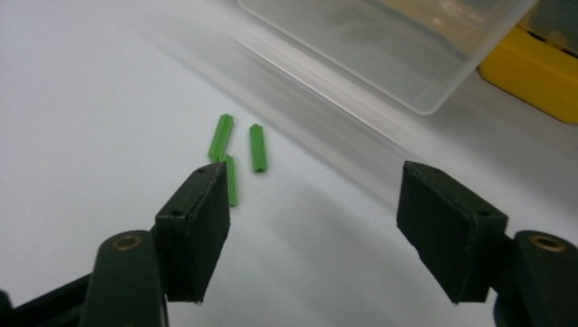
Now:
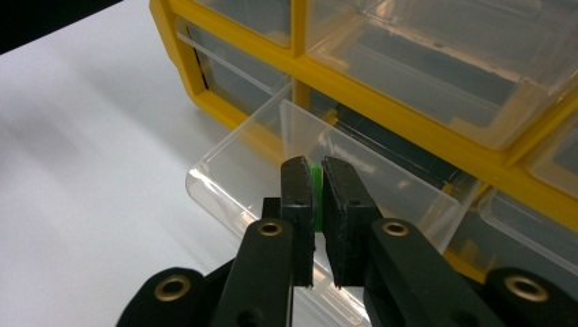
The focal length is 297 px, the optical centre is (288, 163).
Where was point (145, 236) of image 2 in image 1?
[113, 41]
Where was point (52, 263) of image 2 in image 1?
out of view
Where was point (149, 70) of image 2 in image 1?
out of view
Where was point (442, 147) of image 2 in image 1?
out of view
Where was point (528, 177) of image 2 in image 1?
out of view
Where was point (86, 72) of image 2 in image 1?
out of view
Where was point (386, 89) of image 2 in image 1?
out of view
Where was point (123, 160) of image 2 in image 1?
out of view
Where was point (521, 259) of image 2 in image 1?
out of view
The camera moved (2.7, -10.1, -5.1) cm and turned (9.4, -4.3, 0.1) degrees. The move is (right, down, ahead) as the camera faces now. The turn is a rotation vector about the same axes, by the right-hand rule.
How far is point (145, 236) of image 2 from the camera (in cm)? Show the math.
Match in image 1: (113, 41)
Lens distortion: small
Without the rotation = (113, 41) rotated by (-9.4, 4.3, -0.1) degrees = (149, 99)
Parallax in y = 99 − 236 = -137 px
Pixels from centre = 99 − 163 = -64 px
Depth = (focal length × move down − pixels from centre × move ahead) ÷ parallax = (297 × (-10.1) − (-64) × (-5.1)) ÷ (-137) = (-2999.7 − 326.4) ÷ (-137) = -3326.1 ÷ (-137) = 24.3 cm
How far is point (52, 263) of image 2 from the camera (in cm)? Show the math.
Match in image 1: out of view, so can't triangulate
Depth by eye ≈ 22.9 cm
